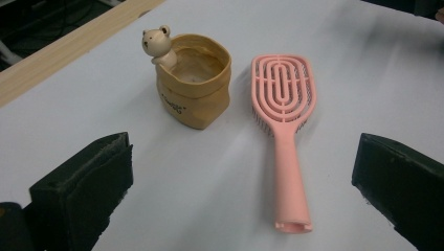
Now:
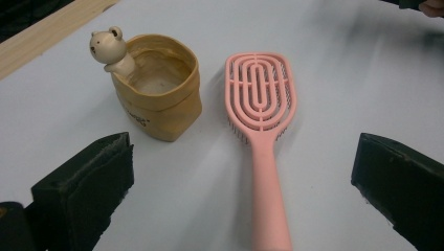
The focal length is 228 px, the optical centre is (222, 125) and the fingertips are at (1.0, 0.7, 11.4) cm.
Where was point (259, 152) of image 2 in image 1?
[281, 141]
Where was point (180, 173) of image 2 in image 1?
[209, 157]
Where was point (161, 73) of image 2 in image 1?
[194, 70]
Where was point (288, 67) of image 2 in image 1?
[309, 67]
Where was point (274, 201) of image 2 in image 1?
[295, 181]
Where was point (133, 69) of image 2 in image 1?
[175, 62]
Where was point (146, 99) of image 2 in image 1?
[186, 87]
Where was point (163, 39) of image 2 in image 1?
[200, 38]
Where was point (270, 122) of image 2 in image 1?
[291, 115]
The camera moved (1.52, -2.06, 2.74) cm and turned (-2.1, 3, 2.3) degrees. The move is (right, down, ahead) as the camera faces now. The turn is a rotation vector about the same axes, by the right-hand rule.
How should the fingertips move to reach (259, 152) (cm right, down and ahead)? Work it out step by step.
Same point in image 1: (281, 141)
Lens distortion: small
Without the rotation = (281, 141) rotated by (2.1, -3, -2.3) degrees = (269, 130)
Shift in y = 130 - 152 = -22 px
Pixels from centre = 130 - 125 = 5 px
Depth = (focal length * move down - pixels from centre * move ahead) / shift = (228 * (-2.06) - 5 * 2.74) / (-22) = (-469.68 - 13.7) / (-22) = -483.38 / (-22) = 22.0 cm
Right of the camera = (x - centre x) * depth / focal length = (259 - 222) * 22.0 / 228 = 3.6 cm
Down from the camera = (y - centre y) * depth / focal length = (152 - 125) * 22.0 / 228 = 2.6 cm
From the fingertips = (right, down, depth) - fingertips = (3.6, 2.6, 22.0) - (1.0, 0.7, 11.4) = (2.6, 1.9, 10.6) cm
Would the fingertips close on that exact spot? no
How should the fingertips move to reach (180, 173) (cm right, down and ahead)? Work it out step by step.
Same point in image 1: (209, 157)
Lens distortion: small
Without the rotation = (209, 157) rotated by (2.1, -3, -2.3) degrees = (198, 149)
Shift in y = 149 - 173 = -24 px
Pixels from centre = 149 - 125 = 24 px
Depth = (focal length * move down - pixels from centre * move ahead) / shift = (228 * (-2.06) - 24 * 2.74) / (-24) = (-469.68 - 65.76) / (-24) = -535.44 / (-24) = 22.3 cm
Right of the camera = (x - centre x) * depth / focal length = (180 - 222) * 22.3 / 228 = -4.1 cm
Down from the camera = (y - centre y) * depth / focal length = (173 - 125) * 22.3 / 228 = 4.7 cm
From the fingertips = (right, down, depth) - fingertips = (-4.1, 4.7, 22.3) - (1.0, 0.7, 11.4) = (-5.1, 4.0, 10.9) cm
Would the fingertips close on that exact spot? no
